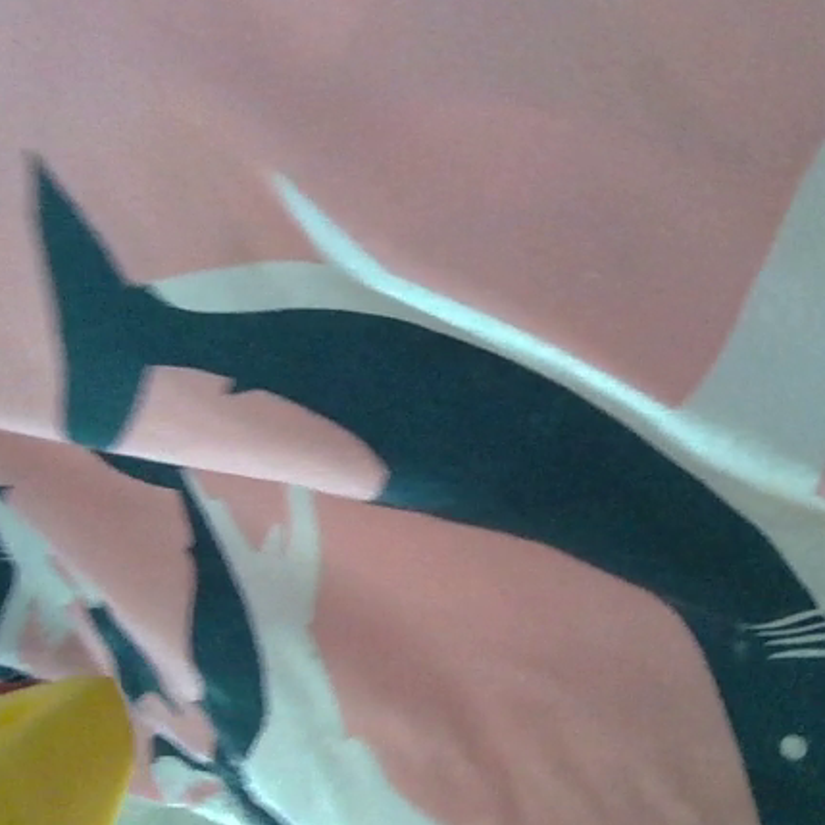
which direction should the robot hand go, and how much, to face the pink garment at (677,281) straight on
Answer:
Right by 2.6 cm and up by 4.5 cm.
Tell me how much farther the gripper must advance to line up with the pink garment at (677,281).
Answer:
Approx. 3.3 cm.
